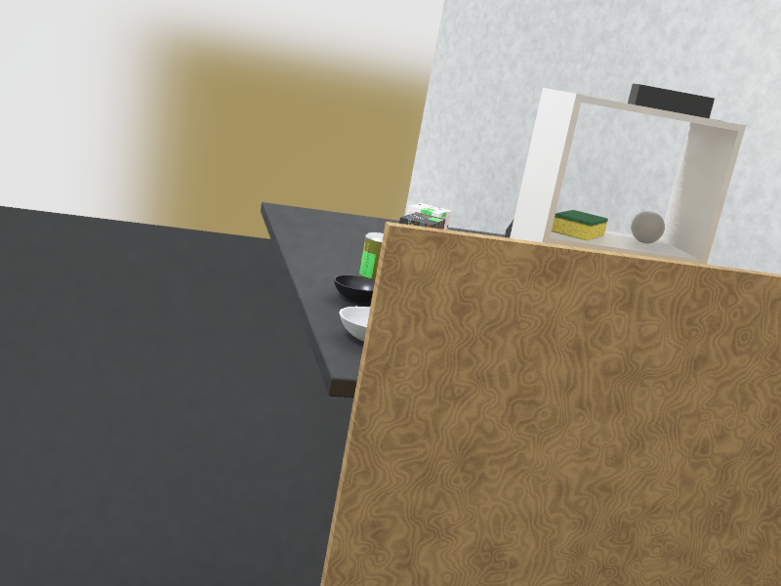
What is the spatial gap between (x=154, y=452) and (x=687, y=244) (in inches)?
77.36

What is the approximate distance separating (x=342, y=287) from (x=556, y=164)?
50.5 centimetres

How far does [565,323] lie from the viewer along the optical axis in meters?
1.069

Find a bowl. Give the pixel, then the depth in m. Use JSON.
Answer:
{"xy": [356, 283], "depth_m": 1.715}

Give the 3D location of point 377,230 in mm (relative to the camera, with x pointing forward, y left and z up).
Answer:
(2385, 37, 178)

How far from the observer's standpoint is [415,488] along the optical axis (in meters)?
1.092

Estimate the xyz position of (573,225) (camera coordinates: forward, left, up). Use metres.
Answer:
(1.390, -0.301, 0.111)

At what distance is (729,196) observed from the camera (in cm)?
446.0

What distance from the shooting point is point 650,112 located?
4.317 feet

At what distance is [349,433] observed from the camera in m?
1.057

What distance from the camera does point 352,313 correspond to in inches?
58.51

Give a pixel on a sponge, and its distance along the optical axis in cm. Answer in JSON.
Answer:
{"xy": [579, 225], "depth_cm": 138.5}

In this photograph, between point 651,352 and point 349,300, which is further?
point 349,300

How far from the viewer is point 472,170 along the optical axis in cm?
625.4

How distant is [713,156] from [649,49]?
3812mm

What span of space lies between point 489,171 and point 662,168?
153.1cm

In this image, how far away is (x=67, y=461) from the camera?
265.0 cm

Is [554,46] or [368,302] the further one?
[554,46]

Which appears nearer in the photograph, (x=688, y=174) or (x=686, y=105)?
(x=686, y=105)
